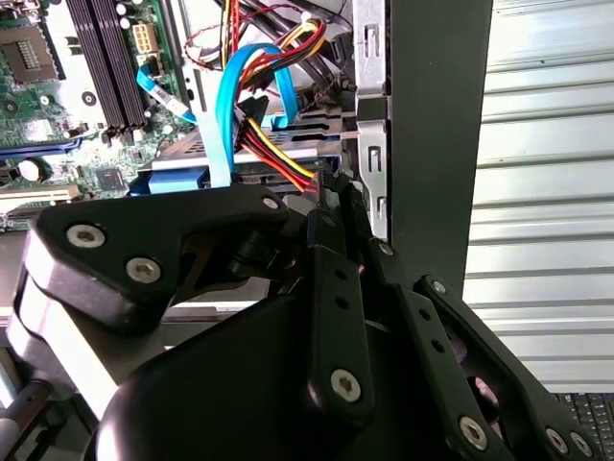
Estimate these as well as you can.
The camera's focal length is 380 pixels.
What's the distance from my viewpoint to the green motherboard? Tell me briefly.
Approximately 13.2 inches.
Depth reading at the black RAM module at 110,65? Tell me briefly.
It's roughly 11.8 inches from the lens.
